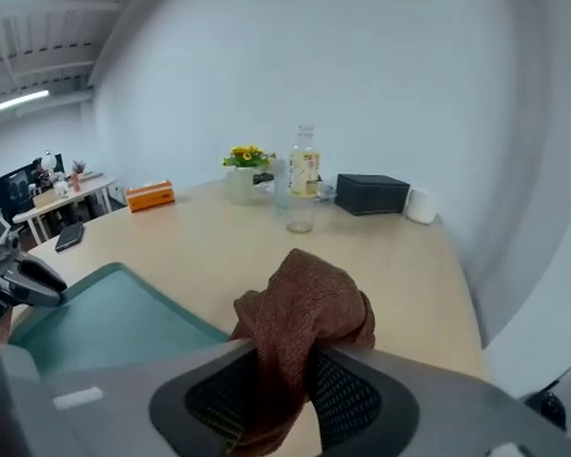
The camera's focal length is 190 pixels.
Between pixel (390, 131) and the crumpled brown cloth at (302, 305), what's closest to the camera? the crumpled brown cloth at (302, 305)
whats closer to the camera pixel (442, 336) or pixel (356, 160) pixel (442, 336)
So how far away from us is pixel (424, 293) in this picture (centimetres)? 24.1 cm
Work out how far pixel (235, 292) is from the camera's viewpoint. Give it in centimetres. 24.9 cm
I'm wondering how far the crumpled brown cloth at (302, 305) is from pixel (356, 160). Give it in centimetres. 73.0 cm
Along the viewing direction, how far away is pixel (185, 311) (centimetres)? 20.7 cm
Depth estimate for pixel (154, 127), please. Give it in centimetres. 138.9 cm
